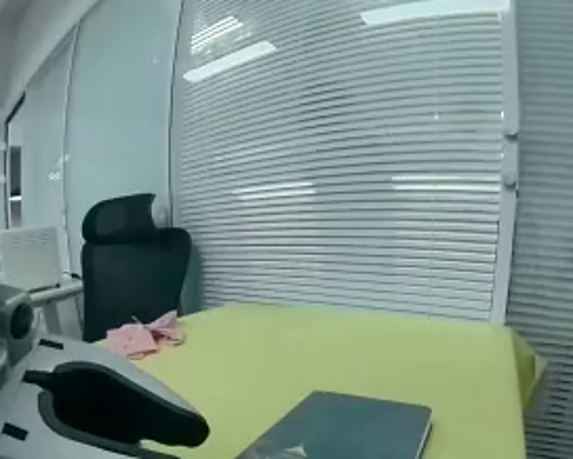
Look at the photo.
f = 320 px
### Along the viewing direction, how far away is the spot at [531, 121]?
Approximately 55 cm.

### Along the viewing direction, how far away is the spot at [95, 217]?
Approximately 117 cm.

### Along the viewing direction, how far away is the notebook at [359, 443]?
Approximately 22 cm.

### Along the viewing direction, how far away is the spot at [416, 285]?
Approximately 68 cm.

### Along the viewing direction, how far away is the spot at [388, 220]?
Approximately 72 cm.

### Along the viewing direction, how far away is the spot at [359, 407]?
Approximately 28 cm.

